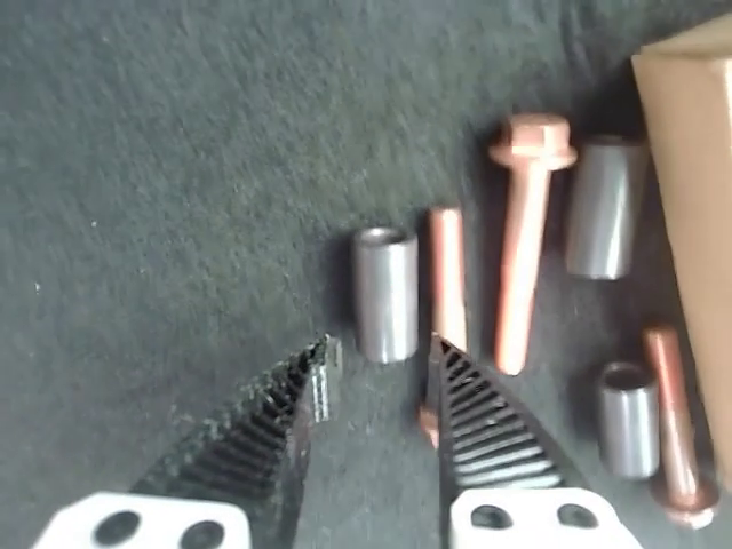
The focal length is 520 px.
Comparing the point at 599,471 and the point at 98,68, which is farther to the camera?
the point at 599,471

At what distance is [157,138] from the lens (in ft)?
0.47

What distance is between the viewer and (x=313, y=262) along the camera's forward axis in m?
0.16

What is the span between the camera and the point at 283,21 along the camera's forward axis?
13.2 cm

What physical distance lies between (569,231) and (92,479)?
0.600ft

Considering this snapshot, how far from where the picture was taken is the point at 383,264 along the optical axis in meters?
0.14

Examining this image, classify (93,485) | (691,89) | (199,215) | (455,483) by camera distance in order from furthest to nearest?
(93,485) > (199,215) > (691,89) > (455,483)

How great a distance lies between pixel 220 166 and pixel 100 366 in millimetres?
79

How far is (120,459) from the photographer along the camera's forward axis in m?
0.18

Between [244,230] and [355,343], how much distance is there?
51 millimetres

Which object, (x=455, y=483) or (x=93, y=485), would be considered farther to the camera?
(x=93, y=485)

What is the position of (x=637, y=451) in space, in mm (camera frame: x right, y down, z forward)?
(90, 60, 170)

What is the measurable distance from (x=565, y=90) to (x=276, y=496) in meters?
0.12

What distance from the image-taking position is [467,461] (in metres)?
0.09

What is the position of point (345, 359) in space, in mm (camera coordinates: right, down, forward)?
(-5, 31, 172)

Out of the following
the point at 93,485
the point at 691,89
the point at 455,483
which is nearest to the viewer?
the point at 455,483

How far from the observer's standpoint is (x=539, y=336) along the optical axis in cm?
17.0

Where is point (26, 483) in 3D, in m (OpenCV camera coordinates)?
(-0.121, 0.078, 0.187)

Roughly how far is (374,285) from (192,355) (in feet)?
0.22

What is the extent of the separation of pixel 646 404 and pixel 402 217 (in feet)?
0.32

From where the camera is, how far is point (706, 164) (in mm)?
126

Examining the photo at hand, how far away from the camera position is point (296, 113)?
141 mm

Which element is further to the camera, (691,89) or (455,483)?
(691,89)
